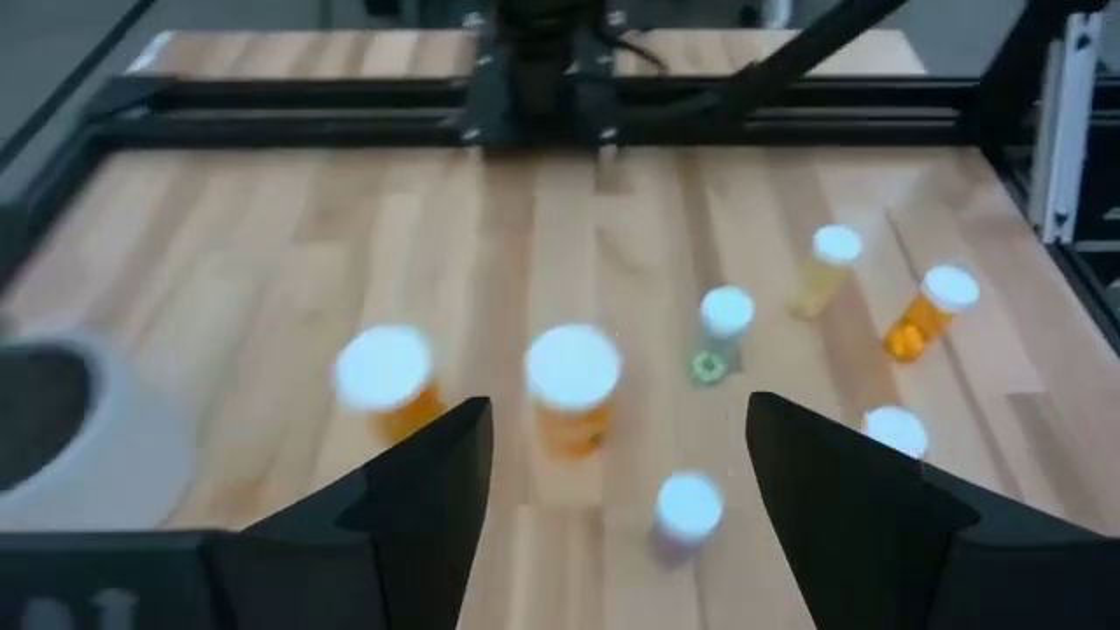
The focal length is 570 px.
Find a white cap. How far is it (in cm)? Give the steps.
Location: (573, 359)
Edges: (524, 367), (620, 367)
Size in the image = 620 − 524 = 96 px
Physical size ≈ 4.5 cm
Depth = focal length × physical size / size in the image = 570 × 4.5 / 96 = 26.7 cm
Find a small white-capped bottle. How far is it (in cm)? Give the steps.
Location: (837, 244)
Edges: (805, 265), (845, 279)
Size in the image = √((845 − 805)² + (279 − 265)²) = 42 px
Physical size ≈ 2.4 cm
Depth = focal length × physical size / size in the image = 570 × 2.4 / 42 = 32.6 cm
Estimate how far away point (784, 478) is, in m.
0.090
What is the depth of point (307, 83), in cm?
49.9
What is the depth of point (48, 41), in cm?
227.9
